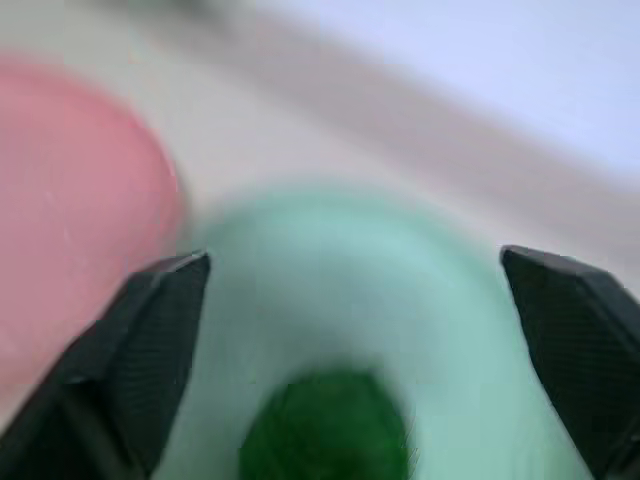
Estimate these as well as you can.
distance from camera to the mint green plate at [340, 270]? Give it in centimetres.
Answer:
19.1 centimetres
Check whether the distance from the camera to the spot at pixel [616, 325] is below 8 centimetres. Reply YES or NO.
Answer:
YES
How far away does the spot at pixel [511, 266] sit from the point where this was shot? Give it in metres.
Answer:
0.094 metres
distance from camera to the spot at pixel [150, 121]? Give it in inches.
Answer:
8.7 inches
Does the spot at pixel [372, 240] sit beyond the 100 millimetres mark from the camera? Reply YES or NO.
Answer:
YES
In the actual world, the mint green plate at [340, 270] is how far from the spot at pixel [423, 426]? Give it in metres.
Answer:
0.076 metres
